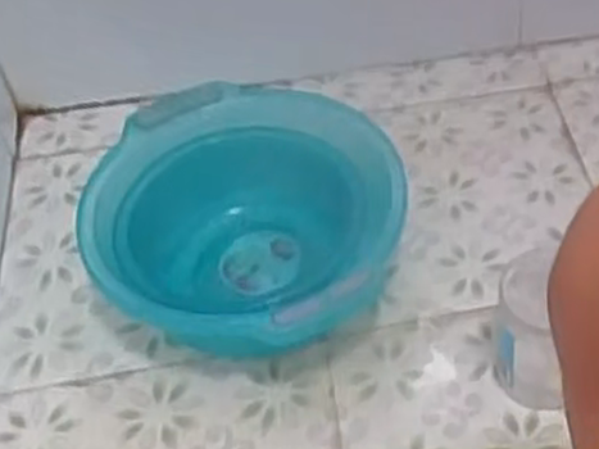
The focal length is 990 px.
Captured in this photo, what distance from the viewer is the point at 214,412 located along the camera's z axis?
920 mm

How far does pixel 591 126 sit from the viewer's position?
1103mm

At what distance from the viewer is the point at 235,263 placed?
1053 mm

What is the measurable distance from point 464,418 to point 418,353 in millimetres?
84

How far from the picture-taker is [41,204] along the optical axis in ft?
3.717

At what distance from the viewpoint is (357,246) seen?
0.988m

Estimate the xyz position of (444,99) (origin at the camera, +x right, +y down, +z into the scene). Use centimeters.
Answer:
(17.3, -15.0, 117.2)

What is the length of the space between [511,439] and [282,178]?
1.201ft

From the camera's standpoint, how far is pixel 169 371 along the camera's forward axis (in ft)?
3.151

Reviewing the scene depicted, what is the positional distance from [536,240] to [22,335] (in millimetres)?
508

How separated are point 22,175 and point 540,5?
2.148 ft

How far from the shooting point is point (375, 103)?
47.42 inches

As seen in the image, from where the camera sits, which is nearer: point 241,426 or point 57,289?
point 241,426

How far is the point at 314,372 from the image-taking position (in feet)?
3.077

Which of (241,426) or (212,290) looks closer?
(241,426)

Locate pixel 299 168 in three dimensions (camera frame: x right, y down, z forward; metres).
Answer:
(0.002, -0.058, 1.040)

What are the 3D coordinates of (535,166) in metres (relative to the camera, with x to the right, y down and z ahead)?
(0.261, -0.064, 1.072)

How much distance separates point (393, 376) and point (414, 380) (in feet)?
0.071

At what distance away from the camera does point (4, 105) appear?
1.225 metres

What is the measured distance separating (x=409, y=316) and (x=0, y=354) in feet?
1.250
